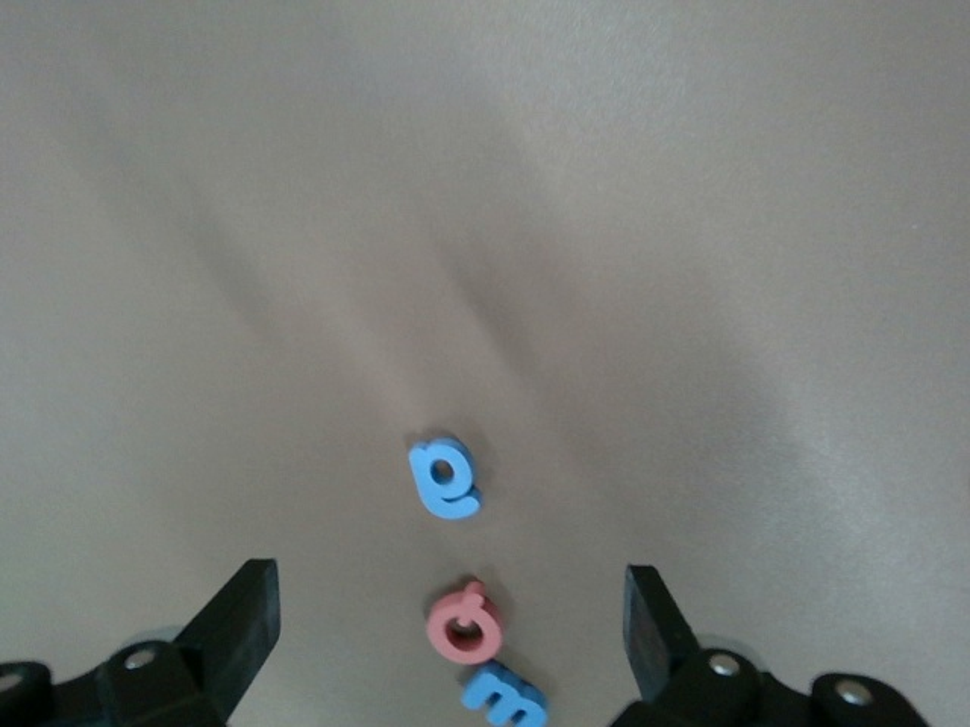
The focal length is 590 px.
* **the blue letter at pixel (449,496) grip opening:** 2.3 centimeters.
